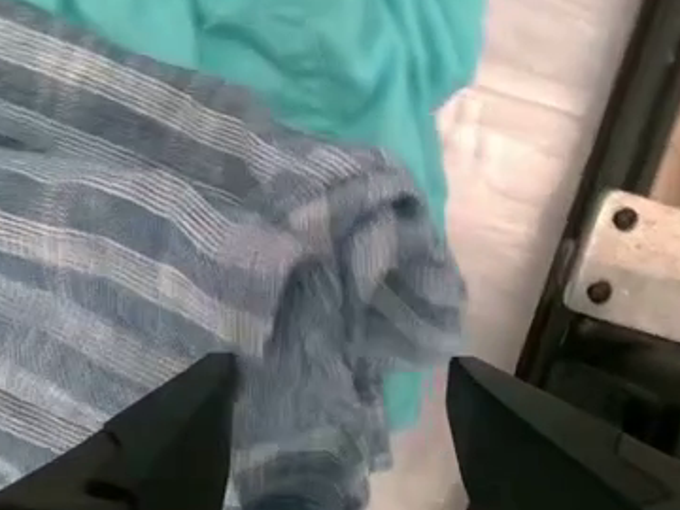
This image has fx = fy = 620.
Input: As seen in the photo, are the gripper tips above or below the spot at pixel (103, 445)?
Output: above
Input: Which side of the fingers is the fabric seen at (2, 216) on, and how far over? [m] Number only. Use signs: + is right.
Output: -0.068
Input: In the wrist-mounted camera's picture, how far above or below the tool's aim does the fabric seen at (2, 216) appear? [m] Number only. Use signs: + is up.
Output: 0.023
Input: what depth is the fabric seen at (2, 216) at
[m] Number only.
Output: 0.126
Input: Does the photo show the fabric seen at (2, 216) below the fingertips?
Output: no
